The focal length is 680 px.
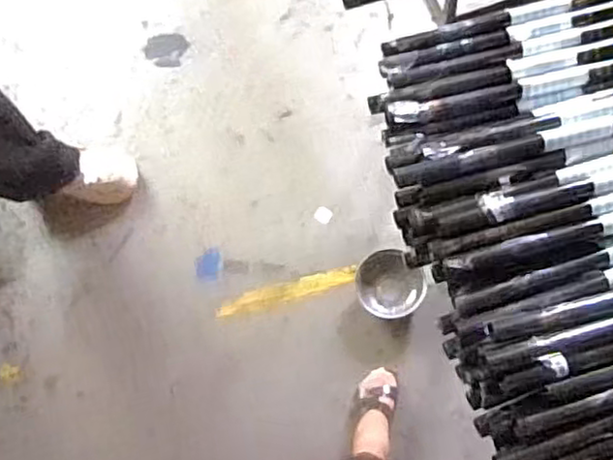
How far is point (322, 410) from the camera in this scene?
4.347ft

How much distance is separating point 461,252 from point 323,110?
88.7cm

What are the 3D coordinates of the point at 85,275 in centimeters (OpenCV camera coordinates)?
(-45.1, 10.1, 148.3)

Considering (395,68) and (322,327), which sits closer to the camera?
(395,68)

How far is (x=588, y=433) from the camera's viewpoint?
69.2 cm

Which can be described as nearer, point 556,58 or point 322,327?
point 556,58

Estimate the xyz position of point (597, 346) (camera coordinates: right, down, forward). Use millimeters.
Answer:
(317, 126, 691)

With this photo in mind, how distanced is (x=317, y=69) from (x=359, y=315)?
61.0cm

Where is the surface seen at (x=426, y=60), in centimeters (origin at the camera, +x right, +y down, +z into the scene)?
(16.4, -22.4, 90.8)

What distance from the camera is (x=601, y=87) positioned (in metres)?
0.893

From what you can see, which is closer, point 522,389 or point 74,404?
point 522,389

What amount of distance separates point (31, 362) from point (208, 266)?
39.3 centimetres

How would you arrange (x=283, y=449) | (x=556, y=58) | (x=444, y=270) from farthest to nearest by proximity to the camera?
(x=283, y=449)
(x=556, y=58)
(x=444, y=270)

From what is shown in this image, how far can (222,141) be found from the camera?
1.564 m

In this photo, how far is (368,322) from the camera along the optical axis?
1.369m

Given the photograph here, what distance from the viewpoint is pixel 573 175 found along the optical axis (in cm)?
77.8

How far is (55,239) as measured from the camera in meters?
1.503

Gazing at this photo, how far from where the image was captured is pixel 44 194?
1.481 metres

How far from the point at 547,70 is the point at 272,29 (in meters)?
0.933

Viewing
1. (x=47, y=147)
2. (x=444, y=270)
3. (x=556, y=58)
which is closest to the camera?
(x=444, y=270)

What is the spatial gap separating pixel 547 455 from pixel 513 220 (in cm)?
26.5

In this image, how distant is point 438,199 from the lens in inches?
30.53

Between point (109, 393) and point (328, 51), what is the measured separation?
35.63 inches
